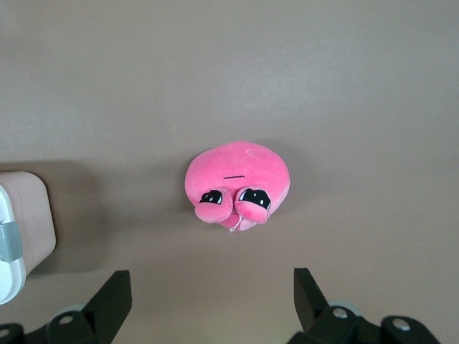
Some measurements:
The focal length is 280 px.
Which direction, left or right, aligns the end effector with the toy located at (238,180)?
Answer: right
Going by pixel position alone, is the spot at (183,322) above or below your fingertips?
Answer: below
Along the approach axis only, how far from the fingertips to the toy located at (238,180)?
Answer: 283 millimeters
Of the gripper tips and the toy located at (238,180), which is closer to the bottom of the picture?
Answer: the gripper tips
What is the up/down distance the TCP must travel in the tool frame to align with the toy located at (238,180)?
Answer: 15 millimeters up
